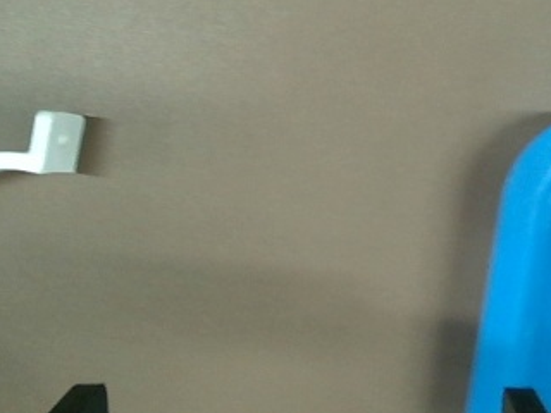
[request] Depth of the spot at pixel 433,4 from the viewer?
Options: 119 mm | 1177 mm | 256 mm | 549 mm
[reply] 256 mm
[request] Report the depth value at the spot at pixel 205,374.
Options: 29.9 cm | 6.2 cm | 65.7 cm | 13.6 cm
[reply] 29.9 cm
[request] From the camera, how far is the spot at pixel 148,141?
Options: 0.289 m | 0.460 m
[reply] 0.289 m
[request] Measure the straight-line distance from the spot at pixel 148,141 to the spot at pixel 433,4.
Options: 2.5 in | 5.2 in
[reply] 5.2 in
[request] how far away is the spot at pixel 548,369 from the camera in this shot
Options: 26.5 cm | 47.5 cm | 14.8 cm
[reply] 26.5 cm
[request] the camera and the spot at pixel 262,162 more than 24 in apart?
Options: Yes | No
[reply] No
